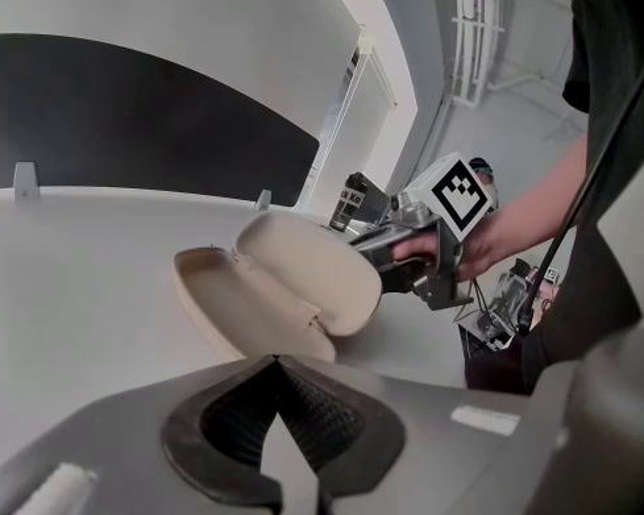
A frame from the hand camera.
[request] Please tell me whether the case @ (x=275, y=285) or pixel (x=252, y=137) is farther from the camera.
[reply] Pixel (x=252, y=137)
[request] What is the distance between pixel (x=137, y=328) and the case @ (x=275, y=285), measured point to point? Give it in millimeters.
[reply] Approximately 127 millimeters
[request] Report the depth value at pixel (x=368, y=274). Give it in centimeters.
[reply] Approximately 19 centimeters
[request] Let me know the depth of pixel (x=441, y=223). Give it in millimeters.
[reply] Approximately 181 millimeters
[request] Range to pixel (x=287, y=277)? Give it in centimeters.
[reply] Approximately 22 centimeters
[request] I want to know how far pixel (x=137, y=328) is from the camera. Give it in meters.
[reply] Approximately 0.10 meters
